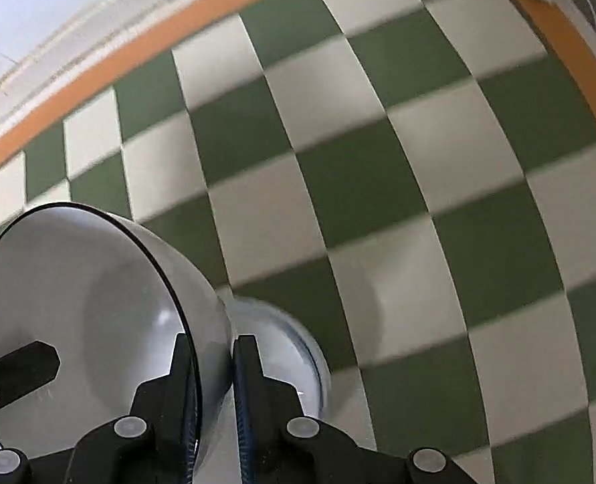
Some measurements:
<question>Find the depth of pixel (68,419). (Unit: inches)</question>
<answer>5.7 inches</answer>
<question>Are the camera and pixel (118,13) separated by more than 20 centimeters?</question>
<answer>Yes</answer>
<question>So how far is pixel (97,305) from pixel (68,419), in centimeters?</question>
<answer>5.3 centimeters</answer>
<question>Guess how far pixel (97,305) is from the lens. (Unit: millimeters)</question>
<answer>155 millimeters</answer>
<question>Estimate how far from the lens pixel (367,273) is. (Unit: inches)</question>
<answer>10.8 inches</answer>
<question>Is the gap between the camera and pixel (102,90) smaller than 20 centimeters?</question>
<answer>No</answer>
